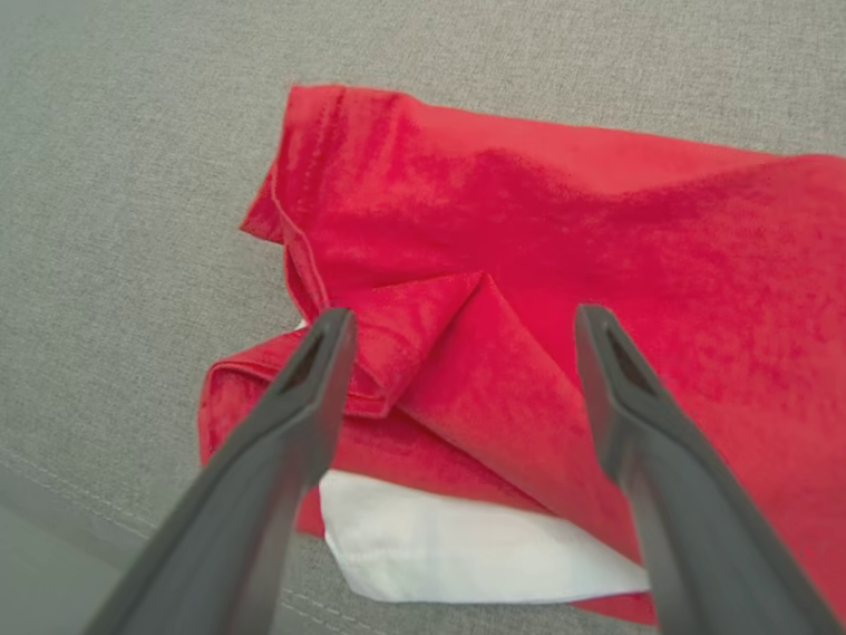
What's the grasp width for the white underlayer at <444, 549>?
I'd estimate 3.1 centimeters.
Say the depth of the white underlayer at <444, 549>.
Estimated at 17.5 centimeters.
